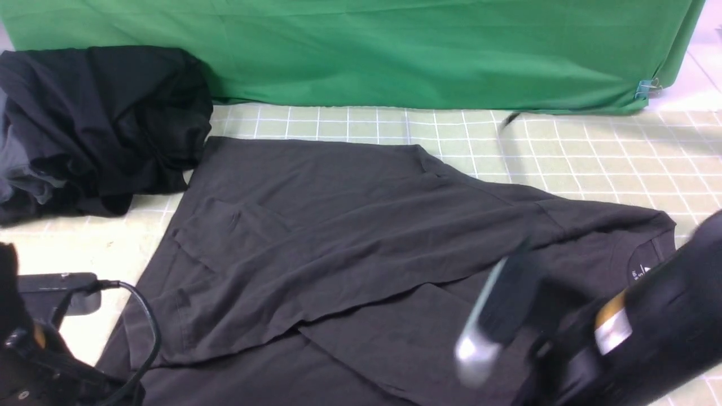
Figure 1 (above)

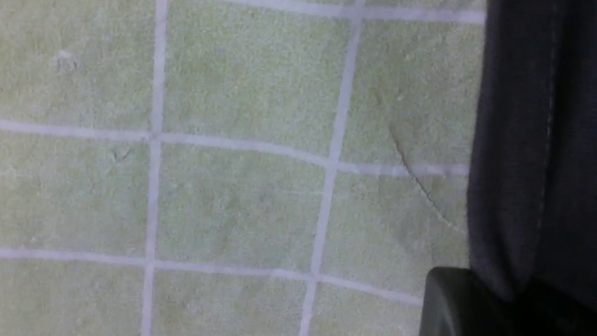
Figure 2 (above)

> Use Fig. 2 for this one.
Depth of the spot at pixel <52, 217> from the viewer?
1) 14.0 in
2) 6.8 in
2
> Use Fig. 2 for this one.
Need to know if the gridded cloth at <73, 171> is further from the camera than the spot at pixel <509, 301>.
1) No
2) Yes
2
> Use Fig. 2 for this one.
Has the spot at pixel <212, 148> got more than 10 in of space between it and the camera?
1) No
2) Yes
1
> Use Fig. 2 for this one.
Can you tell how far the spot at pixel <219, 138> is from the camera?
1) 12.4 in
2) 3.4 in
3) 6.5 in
3
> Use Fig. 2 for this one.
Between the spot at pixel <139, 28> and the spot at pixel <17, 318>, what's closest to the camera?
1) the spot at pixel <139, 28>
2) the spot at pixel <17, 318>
1
